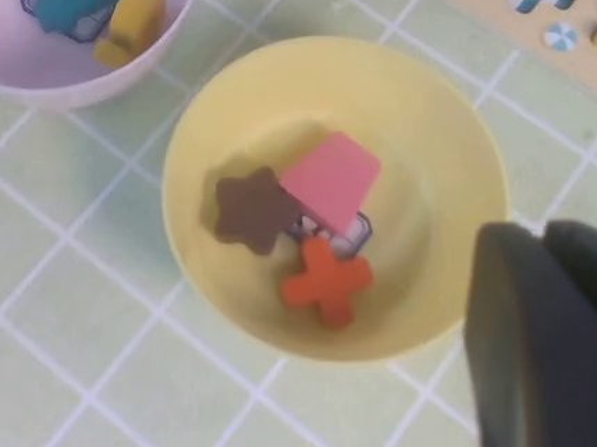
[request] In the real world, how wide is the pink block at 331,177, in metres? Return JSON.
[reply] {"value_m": 0.029}
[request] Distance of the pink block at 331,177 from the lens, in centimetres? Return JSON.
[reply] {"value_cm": 32.9}
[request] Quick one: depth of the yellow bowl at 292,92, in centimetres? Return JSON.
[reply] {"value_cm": 33.8}
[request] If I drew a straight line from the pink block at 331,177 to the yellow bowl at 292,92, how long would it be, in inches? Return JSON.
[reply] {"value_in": 1.5}
